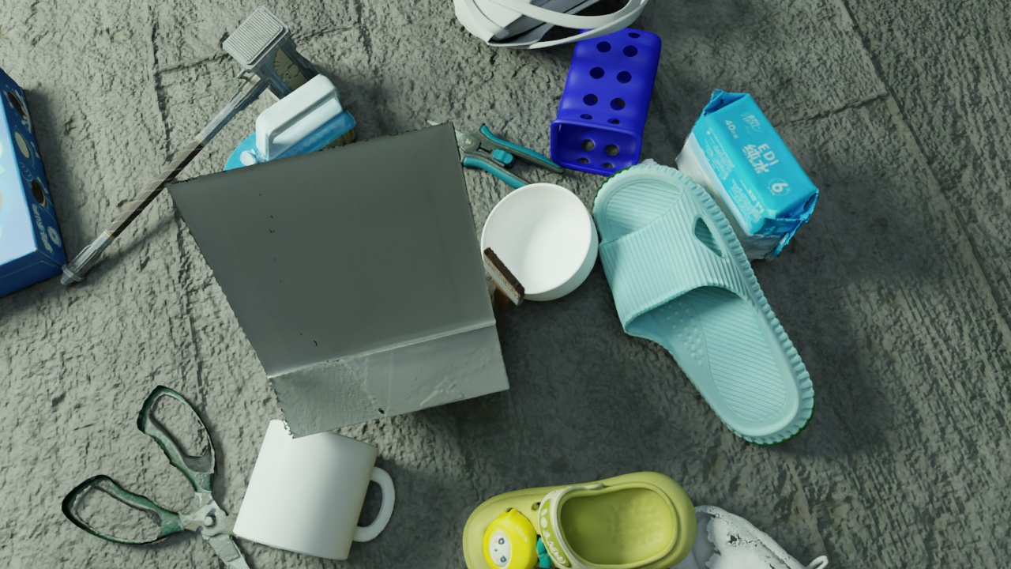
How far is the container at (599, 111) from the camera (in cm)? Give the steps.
Edges: (625, 28), (596, 174)
Real size ≈ 14.2 cm
Size in pixels = √((625 − 596)² + (174 − 28)²) = 149 px
Focal length ≈ 720 px
Depth = focal length × real size / size in pixels = 720 × 14.2 / 149 = 68.6 cm
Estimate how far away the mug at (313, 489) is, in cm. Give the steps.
Edges: (251, 474), (391, 514)
Real size ≈ 12.0 cm
Size in pixels = √((391 − 251)² + (514 − 474)²) = 146 px
Depth = focal length × real size / size in pixels = 720 × 12.0 / 146 = 59.2 cm
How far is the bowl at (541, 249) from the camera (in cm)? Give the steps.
Edges: (541, 183), (541, 301)
Real size ≈ 10.8 cm
Size in pixels = 301 − 183 = 118 px
Depth = focal length × real size / size in pixels = 720 × 10.8 / 118 = 65.9 cm
